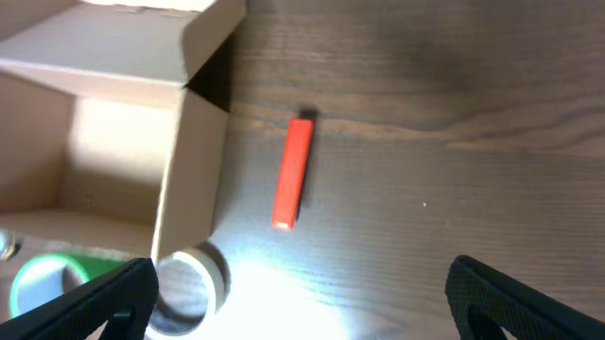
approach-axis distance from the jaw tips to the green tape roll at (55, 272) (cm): 17.7
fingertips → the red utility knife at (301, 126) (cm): 20.3
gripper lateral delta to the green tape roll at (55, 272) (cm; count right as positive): -26.4
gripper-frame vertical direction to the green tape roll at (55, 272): down
